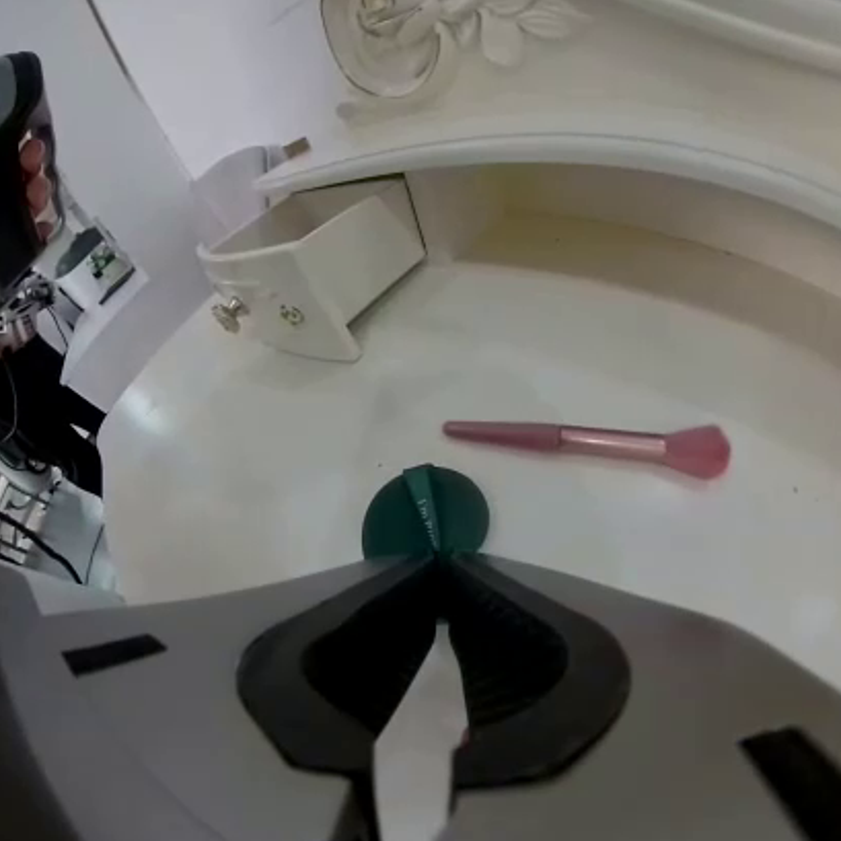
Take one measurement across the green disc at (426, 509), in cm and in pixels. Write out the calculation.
Physical size ≈ 4.4 cm
Edges: (366, 514), (485, 505)
Size in pixels = √((485 − 366)² + (514 − 505)²) = 119 px
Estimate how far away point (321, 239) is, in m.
0.147
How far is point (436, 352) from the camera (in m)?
0.171
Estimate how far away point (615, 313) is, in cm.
15.8
